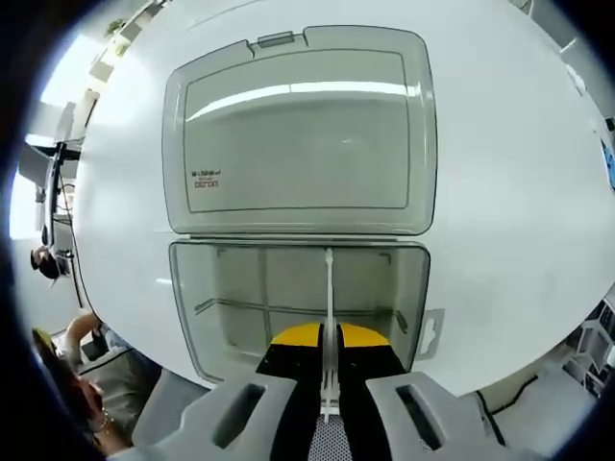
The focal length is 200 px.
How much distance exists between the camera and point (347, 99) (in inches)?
3.39

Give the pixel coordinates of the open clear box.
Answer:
[193, 288]

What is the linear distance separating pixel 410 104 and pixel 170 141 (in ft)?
0.489

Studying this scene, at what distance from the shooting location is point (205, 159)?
102 mm

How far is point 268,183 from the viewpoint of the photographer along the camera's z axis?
0.342 feet

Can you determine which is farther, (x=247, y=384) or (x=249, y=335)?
(x=249, y=335)

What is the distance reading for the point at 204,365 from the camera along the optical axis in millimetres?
117

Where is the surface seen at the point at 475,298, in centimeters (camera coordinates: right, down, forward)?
(13.3, 5.7, 13.3)

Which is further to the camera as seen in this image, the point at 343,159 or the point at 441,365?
the point at 441,365

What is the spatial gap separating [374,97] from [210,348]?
0.702ft

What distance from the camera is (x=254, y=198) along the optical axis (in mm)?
107

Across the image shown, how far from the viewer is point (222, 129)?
95mm

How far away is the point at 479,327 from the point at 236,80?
269 mm

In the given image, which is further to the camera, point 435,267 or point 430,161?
point 435,267

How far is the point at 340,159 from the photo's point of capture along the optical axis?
97 millimetres

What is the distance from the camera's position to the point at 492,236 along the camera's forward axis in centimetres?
12.9

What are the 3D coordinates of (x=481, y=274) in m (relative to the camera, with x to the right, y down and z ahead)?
(0.137, 0.035, 0.132)

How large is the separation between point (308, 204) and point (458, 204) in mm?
117

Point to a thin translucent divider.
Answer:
(329,298)
